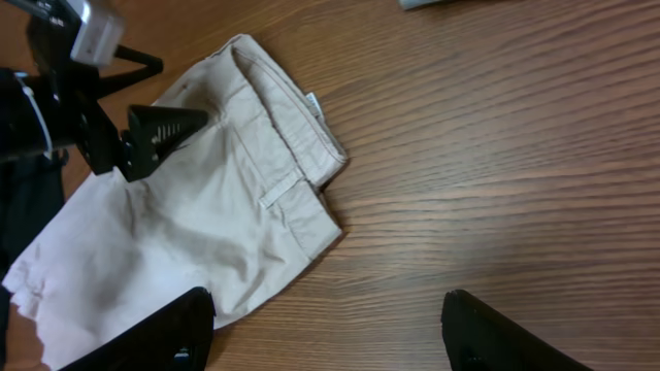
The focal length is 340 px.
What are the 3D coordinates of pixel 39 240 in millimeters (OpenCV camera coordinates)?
(-435, 85, 501)

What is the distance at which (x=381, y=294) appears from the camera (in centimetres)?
31.0

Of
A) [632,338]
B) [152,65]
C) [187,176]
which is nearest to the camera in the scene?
[632,338]

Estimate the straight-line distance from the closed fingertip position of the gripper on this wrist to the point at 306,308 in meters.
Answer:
0.261

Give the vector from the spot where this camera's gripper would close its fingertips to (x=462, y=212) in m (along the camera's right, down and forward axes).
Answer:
(0.118, -0.010, 0.194)

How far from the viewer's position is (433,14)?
1.032 ft

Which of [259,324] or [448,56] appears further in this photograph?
[259,324]

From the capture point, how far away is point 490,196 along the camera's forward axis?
0.923 feet

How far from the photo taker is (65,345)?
46.7cm

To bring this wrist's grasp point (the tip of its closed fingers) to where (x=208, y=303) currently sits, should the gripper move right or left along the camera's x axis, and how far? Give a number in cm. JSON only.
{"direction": "left", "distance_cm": 3.3}

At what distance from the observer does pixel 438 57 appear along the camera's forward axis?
0.309 meters

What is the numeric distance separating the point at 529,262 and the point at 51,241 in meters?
0.615

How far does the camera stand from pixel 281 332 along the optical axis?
0.347 meters

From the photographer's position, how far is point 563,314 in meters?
0.254

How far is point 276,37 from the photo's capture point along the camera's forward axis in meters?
0.384

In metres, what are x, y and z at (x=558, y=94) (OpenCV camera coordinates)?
(0.187, -0.073, 0.268)

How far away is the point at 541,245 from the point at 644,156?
9.5 cm

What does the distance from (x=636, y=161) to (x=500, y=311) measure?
152 millimetres

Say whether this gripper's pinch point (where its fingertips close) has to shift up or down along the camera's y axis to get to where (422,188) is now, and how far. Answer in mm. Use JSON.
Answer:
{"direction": "up", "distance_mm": 31}

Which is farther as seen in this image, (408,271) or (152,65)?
(152,65)

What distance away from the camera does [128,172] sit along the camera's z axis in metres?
0.279

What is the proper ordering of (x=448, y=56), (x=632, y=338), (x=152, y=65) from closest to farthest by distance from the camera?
(x=632, y=338)
(x=448, y=56)
(x=152, y=65)

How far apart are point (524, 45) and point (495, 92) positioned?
0.044 meters

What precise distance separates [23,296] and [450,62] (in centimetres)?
66.1

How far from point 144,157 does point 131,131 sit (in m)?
0.028

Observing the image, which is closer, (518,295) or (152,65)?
(518,295)

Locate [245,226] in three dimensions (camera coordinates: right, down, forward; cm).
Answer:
(-8.4, 4.4, 34.8)
